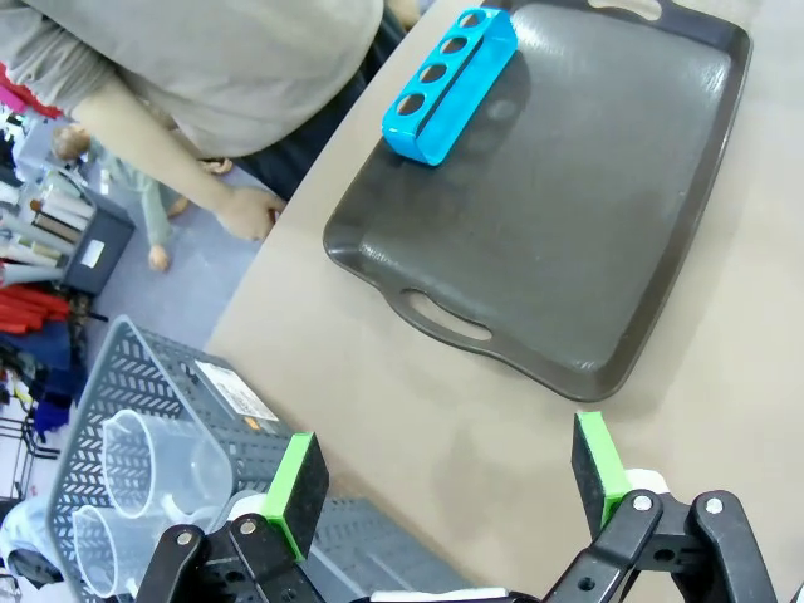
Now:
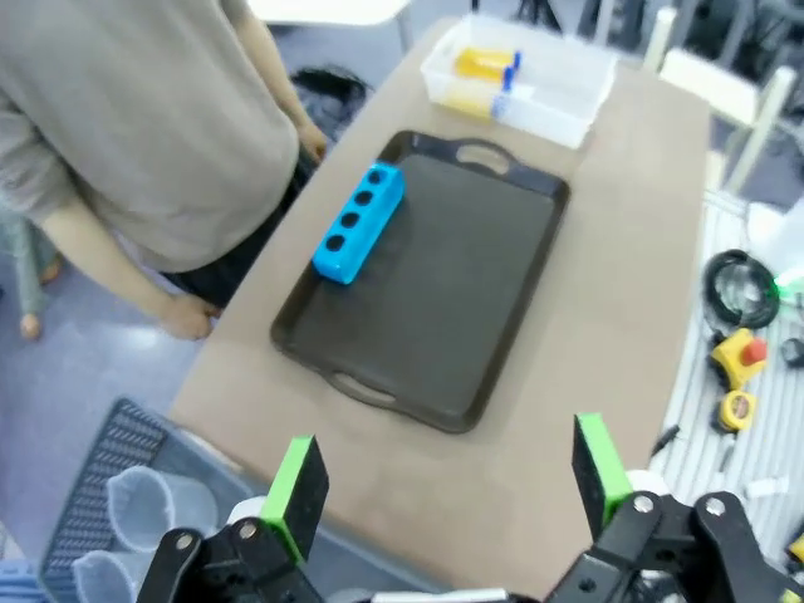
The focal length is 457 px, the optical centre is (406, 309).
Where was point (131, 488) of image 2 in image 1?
[130, 433]
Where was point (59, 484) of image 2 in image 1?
hidden
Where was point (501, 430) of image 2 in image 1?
[654, 399]
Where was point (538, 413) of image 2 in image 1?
[714, 376]
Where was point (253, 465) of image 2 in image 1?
[294, 416]
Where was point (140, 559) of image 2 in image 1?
[139, 520]
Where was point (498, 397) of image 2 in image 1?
[653, 343]
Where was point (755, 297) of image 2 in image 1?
out of view
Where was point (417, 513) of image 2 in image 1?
[504, 516]
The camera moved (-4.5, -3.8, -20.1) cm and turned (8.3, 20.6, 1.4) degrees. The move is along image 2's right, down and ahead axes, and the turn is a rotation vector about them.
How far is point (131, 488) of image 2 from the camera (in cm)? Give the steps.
In image 1: (130, 433)
Lens distortion: too large to triangulate
Depth: about 42.8 cm
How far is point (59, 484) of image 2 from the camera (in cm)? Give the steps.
In image 1: hidden, so can't triangulate
Depth: about 142.0 cm
